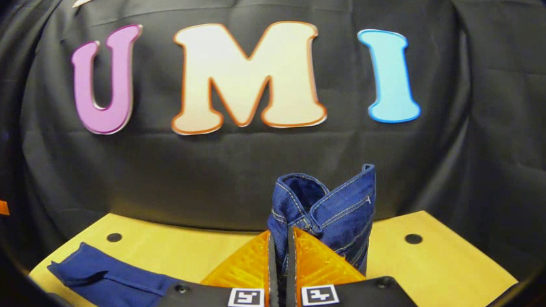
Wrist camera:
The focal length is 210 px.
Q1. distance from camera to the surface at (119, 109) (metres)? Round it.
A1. ~0.45 m

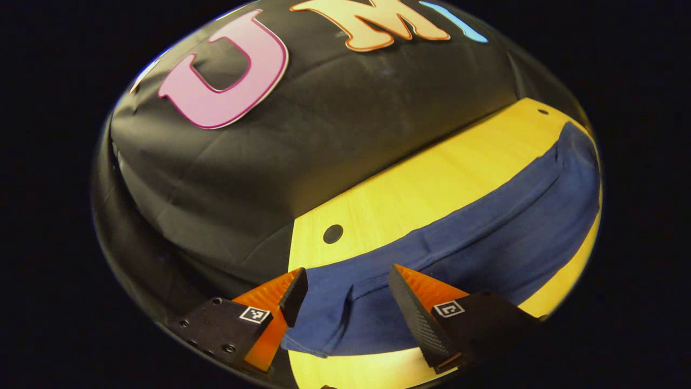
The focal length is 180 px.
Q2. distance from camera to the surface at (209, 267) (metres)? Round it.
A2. ~0.45 m

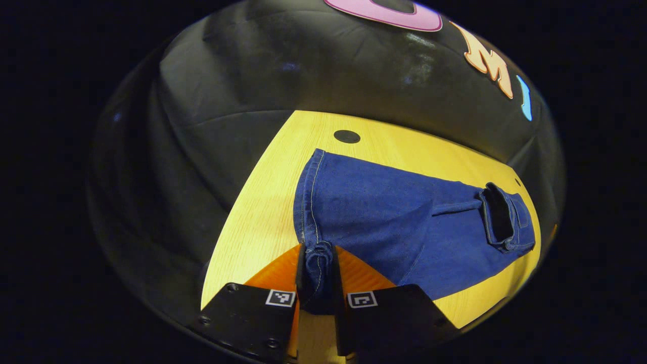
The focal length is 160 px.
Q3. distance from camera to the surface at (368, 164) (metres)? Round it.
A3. ~0.24 m

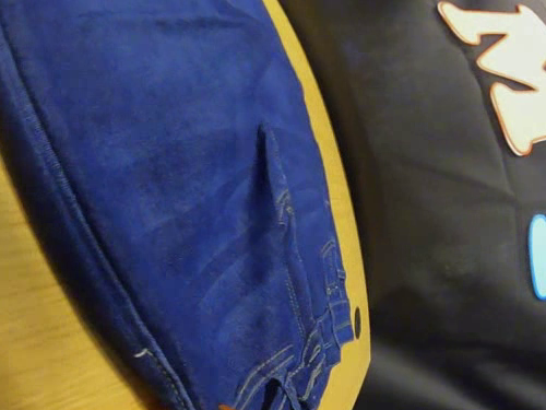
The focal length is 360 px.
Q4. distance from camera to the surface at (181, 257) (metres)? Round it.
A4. ~0.13 m

